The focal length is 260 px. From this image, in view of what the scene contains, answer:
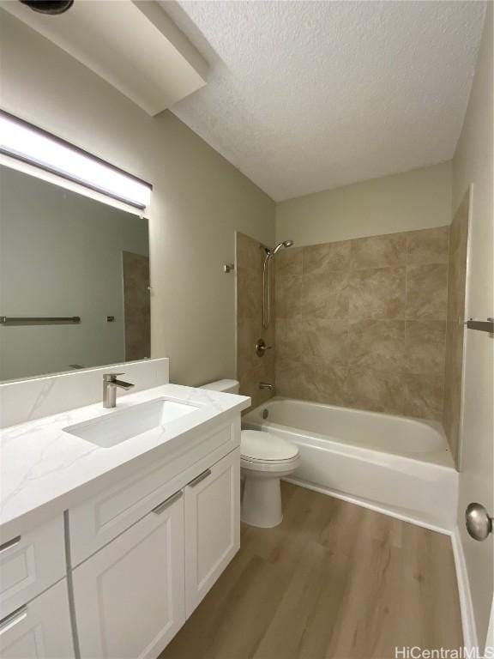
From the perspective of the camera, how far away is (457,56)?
3.83 feet

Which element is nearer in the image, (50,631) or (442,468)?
(50,631)

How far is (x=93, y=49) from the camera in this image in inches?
41.2

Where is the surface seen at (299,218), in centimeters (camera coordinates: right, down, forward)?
(52, -109, 260)

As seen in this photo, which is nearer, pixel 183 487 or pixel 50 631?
pixel 50 631

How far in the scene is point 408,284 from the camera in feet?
6.99

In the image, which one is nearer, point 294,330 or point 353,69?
point 353,69

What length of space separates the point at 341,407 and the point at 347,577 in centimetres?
131

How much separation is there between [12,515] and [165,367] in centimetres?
105

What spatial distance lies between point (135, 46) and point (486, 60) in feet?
4.53

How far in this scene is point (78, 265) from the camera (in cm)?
114

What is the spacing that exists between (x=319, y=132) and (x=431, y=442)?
89.4 inches

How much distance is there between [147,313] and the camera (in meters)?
1.45

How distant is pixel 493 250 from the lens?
92 cm

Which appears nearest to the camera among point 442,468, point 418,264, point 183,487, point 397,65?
point 183,487

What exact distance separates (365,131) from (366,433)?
7.31 feet

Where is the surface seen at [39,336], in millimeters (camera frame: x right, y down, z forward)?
(-801, 28, 1022)

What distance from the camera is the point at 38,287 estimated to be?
1.01m

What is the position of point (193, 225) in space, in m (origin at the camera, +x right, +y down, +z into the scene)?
(-0.35, -0.68, 1.72)

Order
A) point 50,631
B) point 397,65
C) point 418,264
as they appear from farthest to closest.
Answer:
1. point 418,264
2. point 397,65
3. point 50,631

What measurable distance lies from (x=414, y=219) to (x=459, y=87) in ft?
2.95

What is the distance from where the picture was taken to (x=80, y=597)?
62 cm

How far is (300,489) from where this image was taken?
6.17 feet
